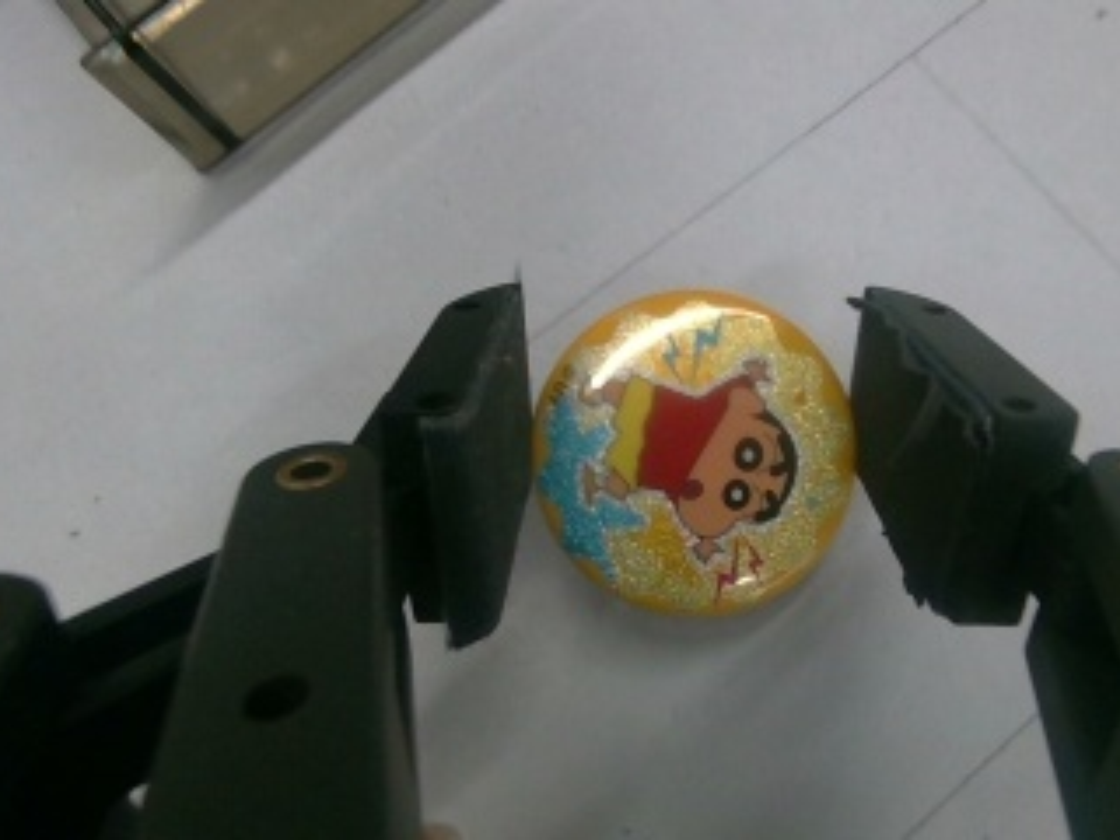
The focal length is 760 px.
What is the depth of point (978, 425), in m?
0.080
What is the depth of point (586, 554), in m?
0.101
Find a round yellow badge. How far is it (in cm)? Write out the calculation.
Pixel: (694, 446)
Edge pixels: (694, 292), (694, 614)
Size in the image = 614 − 292 = 322 px
True size ≈ 4.3 cm
Depth = focal length × true size ÷ size in the image = 760 × 4.3 ÷ 322 = 10.1 cm
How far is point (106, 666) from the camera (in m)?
0.067
